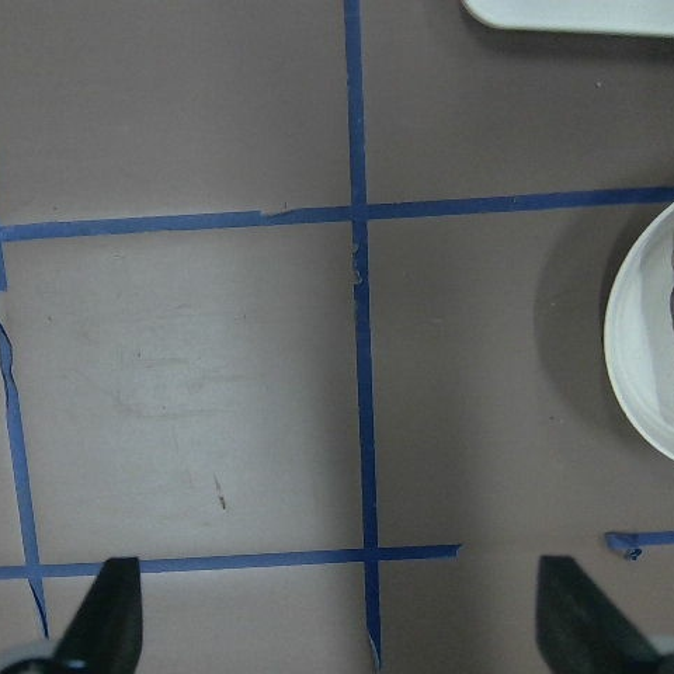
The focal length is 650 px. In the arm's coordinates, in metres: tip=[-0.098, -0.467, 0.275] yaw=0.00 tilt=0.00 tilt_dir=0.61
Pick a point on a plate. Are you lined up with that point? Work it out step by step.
Plate: at (639, 343)
Where the gripper would land: (304, 377)
Gap right in the image ≈ 0.222 m
Gap up in the image ≈ 0.019 m
Image right, in the arm's axes = (cos(yaw), sin(yaw)) = (cos(0.00), sin(0.00)) = (1.000, 0.000)
Image up, in the arm's axes = (-sin(yaw), cos(yaw)) = (0.000, 1.000)
Move = gap right × image right + gap up × image up = 0.222 × (1.000, 0.000) + 0.019 × (0.000, 1.000) = (0.222, 0.019) m
Target = tip + move = (-0.098, -0.467) + (0.222, 0.019) = (0.124, -0.448) m
Distance to move = √(0.222² + 0.019²) = 0.223 m
Lined up (within 0.02 m)? 0.223 ≥ 0.02, so no
